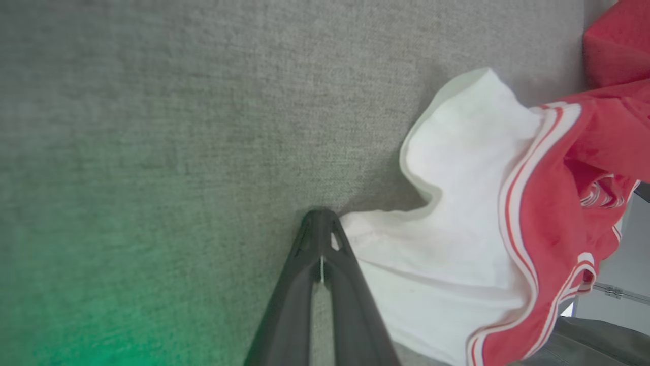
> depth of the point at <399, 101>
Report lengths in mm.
approximately 102 mm
